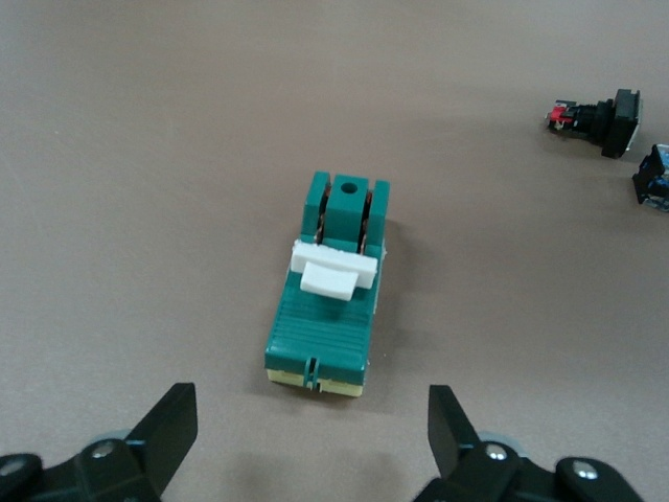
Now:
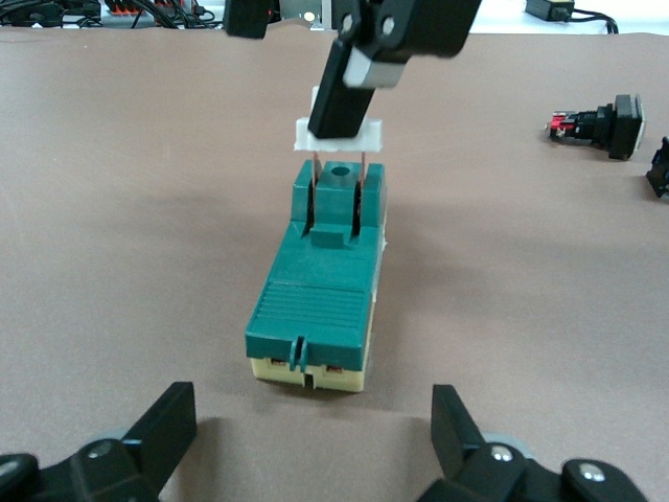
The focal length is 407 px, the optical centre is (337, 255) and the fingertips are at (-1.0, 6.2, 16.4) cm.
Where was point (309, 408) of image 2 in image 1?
[316, 409]
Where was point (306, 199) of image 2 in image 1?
[317, 215]
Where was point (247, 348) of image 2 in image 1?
[265, 362]
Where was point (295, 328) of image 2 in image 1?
[308, 349]
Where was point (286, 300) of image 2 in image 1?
[300, 321]
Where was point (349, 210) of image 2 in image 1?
[356, 228]
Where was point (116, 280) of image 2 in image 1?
[135, 277]
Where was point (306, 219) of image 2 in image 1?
[316, 233]
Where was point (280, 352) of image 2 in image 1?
[295, 369]
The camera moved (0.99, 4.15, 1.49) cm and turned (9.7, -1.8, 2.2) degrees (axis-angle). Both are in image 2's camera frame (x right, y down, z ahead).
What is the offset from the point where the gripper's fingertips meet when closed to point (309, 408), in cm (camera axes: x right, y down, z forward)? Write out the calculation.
In image 1: (316, 409)
Lens distortion: small
Without the rotation = (316, 409) rotated by (-9.7, 1.8, -2.2) degrees = (335, 494)
Parallax in y = 494 - 408 = 86 px
Pixels from centre = 494 - 255 = 239 px
Depth = (focal length * move down - pixels from centre * move ahead) / parallax = (407 * 4.15 - 239 * 1.49) / 86 = (1689.05 - 356.11) / 86 = 1332.94 / 86 = 15.5 cm
Right of the camera = (x - centre x) * depth / focal length = (309 - 337) * 15.5 / 407 = -1.1 cm
Down from the camera = (y - centre y) * depth / focal length = (408 - 255) * 15.5 / 407 = 5.8 cm
Offset = (right, down, depth) - fingertips = (-1.1, 5.8, 15.5) - (-1.0, 6.2, 16.4) = (-0.1, -0.4, -0.9) cm
Between the fingers? yes
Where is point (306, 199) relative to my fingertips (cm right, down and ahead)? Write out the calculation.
In image 1: (317, 215)
Lens distortion: small
Without the rotation = (317, 215) rotated by (-9.7, 1.8, -2.2) degrees = (330, 285)
Parallax in y = 285 - 199 = 86 px
Pixels from centre = 285 - 255 = 30 px
Depth = (focal length * move down - pixels from centre * move ahead) / parallax = (407 * 4.15 - 30 * 1.49) / 86 = (1689.05 - 44.7) / 86 = 1644.35 / 86 = 19.1 cm
Right of the camera = (x - centre x) * depth / focal length = (306 - 337) * 19.1 / 407 = -1.5 cm
Down from the camera = (y - centre y) * depth / focal length = (199 - 255) * 19.1 / 407 = -2.6 cm
Offset = (right, down, depth) - fingertips = (-1.5, -2.6, 19.1) - (-1.0, 6.2, 16.4) = (-0.5, -8.8, 2.7) cm
Between the fingers? no
